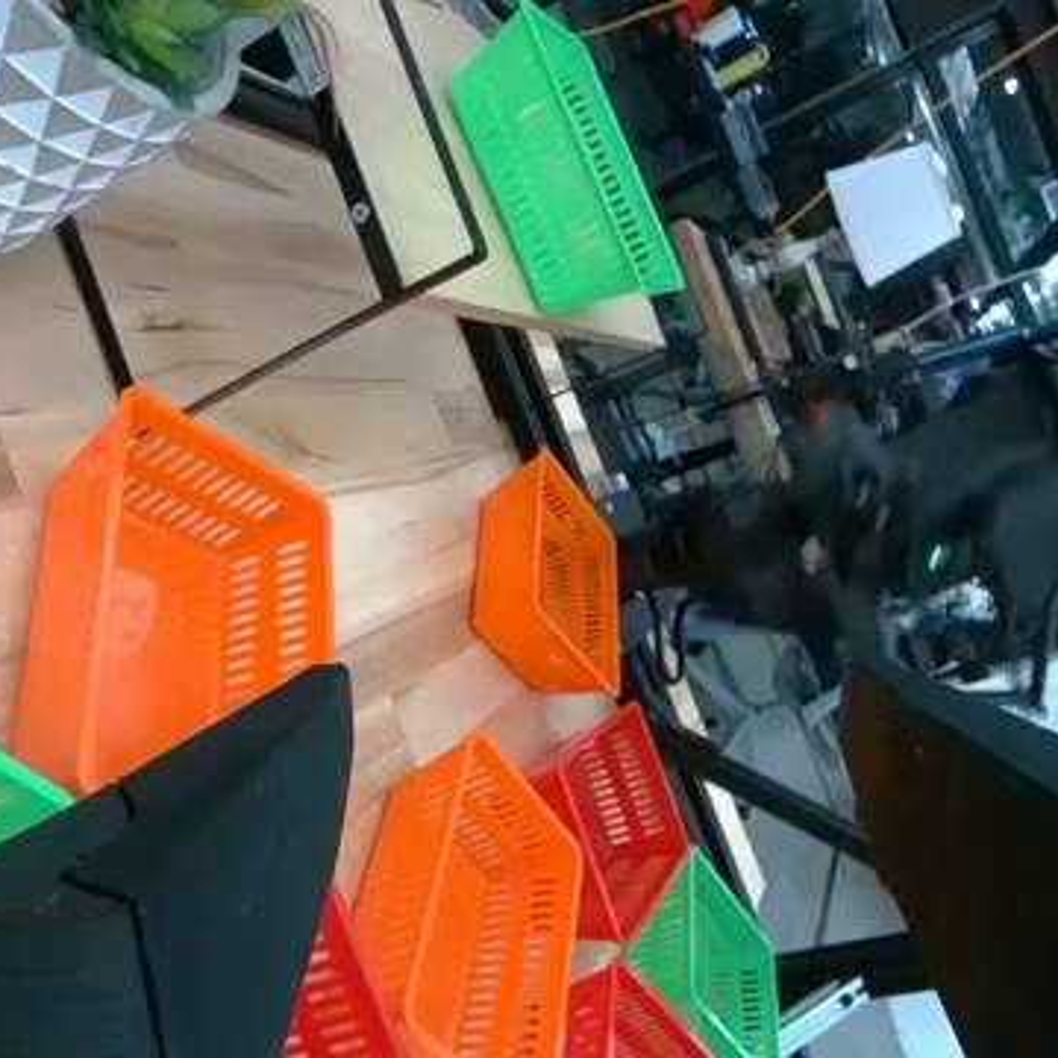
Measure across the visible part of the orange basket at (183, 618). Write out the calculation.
Actual span ≈ 11.3 cm
Edges: (40, 579), (330, 625)
Apparent span = √((330 - 40)² + (625 - 579)²) = 294 px
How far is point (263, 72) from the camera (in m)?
0.605
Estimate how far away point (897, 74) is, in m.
3.948
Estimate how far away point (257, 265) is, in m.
0.553
